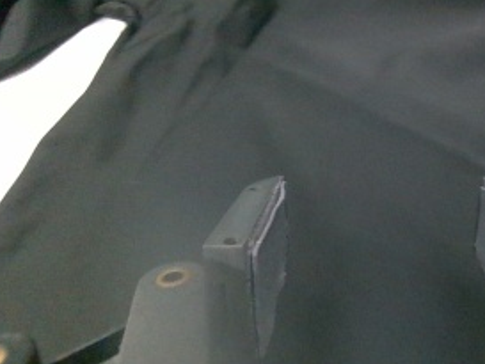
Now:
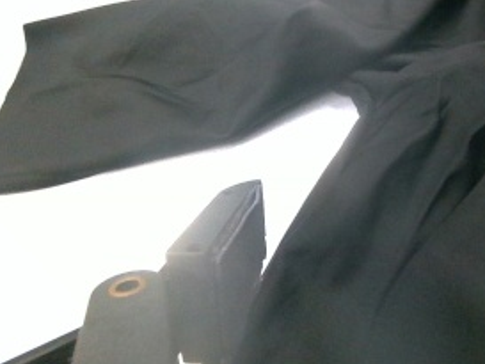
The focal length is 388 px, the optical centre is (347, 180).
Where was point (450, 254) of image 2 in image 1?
[205, 125]
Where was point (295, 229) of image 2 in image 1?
[68, 132]
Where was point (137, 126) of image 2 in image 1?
out of view
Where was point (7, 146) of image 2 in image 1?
out of view
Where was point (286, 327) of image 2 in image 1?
[57, 207]
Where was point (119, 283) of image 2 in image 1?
on the gripper
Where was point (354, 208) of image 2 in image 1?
[122, 105]
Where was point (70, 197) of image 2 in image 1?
out of view
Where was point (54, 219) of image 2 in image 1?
out of view
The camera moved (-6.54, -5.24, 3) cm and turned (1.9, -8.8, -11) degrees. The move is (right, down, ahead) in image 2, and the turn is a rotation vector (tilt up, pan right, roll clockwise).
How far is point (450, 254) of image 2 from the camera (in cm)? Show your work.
Match in image 1: (205, 125)
Lens distortion: small
Without the rotation = (205, 125) rotated by (-1.9, 8.8, 11) degrees = (281, 121)
Disparity in x = 281 - 450 = -169 px
Pixels from centre = 281 - 347 = -66 px
Depth = (focal length * move right - pixels from centre * move ahead) / disparity = (388 * (-6.54) - (-66) * 3) / (-169) = (-2537.52 - (-198)) / (-169) = -2339.52 / (-169) = 13.8 cm
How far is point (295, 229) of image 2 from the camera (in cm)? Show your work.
Match in image 1: (68, 132)
Lens distortion: small
Without the rotation = (68, 132) rotated by (-1.9, 8.8, 11) degrees = (162, 106)
Disparity in x = 162 - 295 = -133 px
Pixels from centre = 162 - 347 = -185 px
Depth = (focal length * move right - pixels from centre * move ahead) / disparity = (388 * (-6.54) - (-185) * 3) / (-133) = (-2537.52 - (-555)) / (-133) = -1982.52 / (-133) = 14.9 cm
